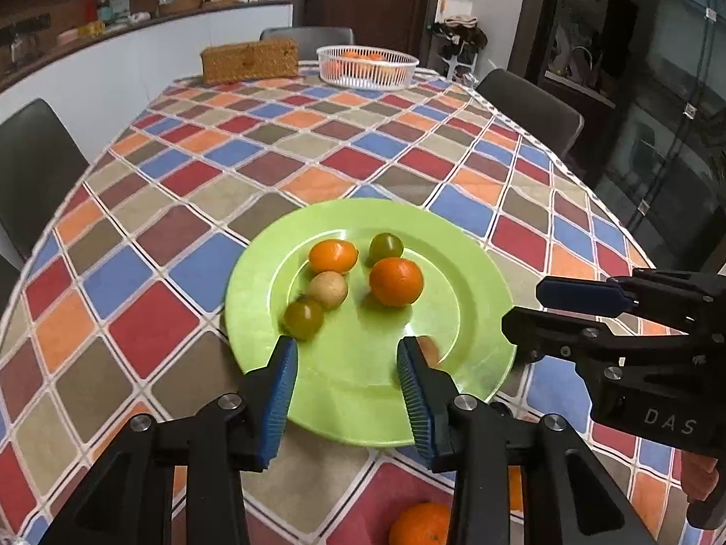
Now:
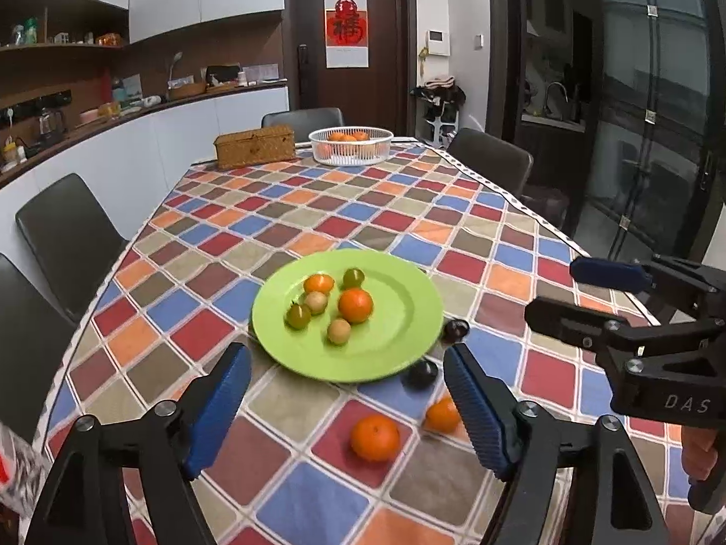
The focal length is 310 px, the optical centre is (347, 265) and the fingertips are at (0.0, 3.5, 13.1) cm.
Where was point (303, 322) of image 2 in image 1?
[310, 329]
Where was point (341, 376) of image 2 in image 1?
[372, 431]
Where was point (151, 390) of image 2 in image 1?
[86, 418]
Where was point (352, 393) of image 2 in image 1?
[387, 454]
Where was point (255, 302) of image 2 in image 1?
[233, 278]
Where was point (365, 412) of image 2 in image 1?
[408, 485]
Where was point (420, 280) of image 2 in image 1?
[482, 262]
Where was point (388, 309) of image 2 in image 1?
[439, 303]
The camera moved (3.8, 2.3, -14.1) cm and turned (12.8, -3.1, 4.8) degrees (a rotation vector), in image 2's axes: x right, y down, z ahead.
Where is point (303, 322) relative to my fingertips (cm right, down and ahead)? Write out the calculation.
Same point in image 1: (310, 329)
Lens distortion: small
Without the rotation = (310, 329) rotated by (-12.8, 3.1, -4.8) degrees = (334, 408)
Parallax in y = 408 - 322 = 86 px
Pixels from centre = 408 - 265 = 143 px
Depth = (focal length * move down - pixels from centre * move ahead) / parallax = (310 * 2.3 - 143 * (-14.1)) / 86 = (713 - (-2016.3)) / 86 = 2729.3 / 86 = 31.7 cm
Right of the camera = (x - centre x) * depth / focal length = (303 - 347) * 31.7 / 310 = -4.5 cm
Down from the camera = (y - centre y) * depth / focal length = (322 - 265) * 31.7 / 310 = 5.8 cm
Offset = (right, down, depth) - fingertips = (-4.5, 5.8, 31.7) - (0.0, 3.5, 13.1) = (-4.5, 2.3, 18.6) cm
Would the fingertips close on that exact spot? no
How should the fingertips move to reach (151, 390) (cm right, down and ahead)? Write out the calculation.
Same point in image 1: (86, 418)
Lens distortion: too large to triangulate
Estimated depth ~ 26.3 cm
Right of the camera ~ -20.8 cm
Down from the camera ~ 13.2 cm
Offset = (right, down, depth) - fingertips = (-20.8, 13.2, 26.3) - (0.0, 3.5, 13.1) = (-20.8, 9.7, 13.2) cm
Would the fingertips close on that exact spot? no
